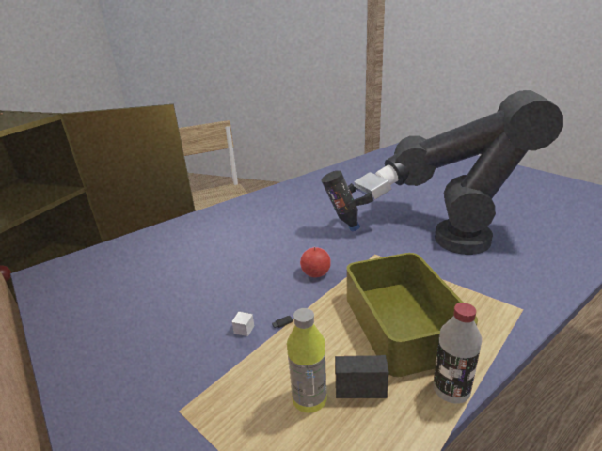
Depth reading at the bin @ (x=401, y=309)? Round it. Answer in a sentence.

Its depth is about 85 centimetres.

Distance of the cube @ (x=243, y=323) from the lens? Round it. Tell me briefly.

80 centimetres, roughly.

How much distance separates the camera from the bottle @ (x=457, y=355)? Round it. Answer in a sentence.

It's 60 centimetres away.

